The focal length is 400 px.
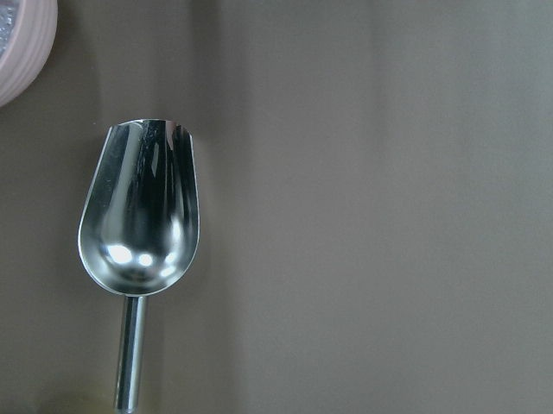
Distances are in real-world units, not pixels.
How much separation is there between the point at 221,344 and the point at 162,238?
0.118 metres

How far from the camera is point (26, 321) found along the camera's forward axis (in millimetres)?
375

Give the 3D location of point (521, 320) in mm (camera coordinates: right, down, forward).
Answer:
(221, 104, 361)

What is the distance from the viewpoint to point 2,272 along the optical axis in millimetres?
371

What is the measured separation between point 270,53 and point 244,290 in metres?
0.212

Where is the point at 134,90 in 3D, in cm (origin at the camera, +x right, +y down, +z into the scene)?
(-12.6, -10.2, 35.1)

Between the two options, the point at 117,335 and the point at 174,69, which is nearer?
the point at 174,69

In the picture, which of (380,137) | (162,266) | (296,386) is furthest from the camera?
(296,386)

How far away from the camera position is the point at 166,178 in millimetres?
337

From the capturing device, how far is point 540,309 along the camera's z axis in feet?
1.180

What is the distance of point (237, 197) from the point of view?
1.176 ft

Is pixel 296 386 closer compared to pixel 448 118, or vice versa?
pixel 448 118

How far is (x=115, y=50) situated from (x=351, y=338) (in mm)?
333

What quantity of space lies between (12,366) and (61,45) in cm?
30.4

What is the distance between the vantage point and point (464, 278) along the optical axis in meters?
0.359

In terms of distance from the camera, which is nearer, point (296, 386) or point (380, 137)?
point (380, 137)

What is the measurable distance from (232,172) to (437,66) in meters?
0.200

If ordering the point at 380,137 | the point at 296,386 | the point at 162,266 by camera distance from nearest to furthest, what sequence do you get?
1. the point at 162,266
2. the point at 380,137
3. the point at 296,386

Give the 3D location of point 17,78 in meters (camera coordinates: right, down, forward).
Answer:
(-0.185, -0.091, 0.283)

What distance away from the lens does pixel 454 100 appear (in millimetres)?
345

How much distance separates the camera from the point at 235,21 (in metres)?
0.344

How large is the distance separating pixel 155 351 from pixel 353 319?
18.7cm

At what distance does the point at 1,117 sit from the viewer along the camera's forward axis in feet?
1.171
